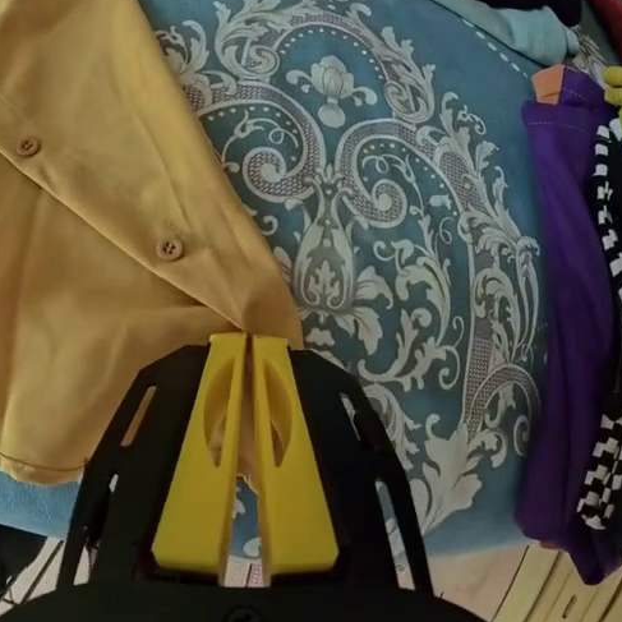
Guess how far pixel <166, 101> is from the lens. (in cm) Around 20.3 centimeters.
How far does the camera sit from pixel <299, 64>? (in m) Depth: 0.250 meters.
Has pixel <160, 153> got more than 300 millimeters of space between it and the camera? no
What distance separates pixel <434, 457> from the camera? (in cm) Estimated at 25.0 centimeters.
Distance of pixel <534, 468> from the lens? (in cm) Somewhere near 25.6 centimeters.
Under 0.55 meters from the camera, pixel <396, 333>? yes
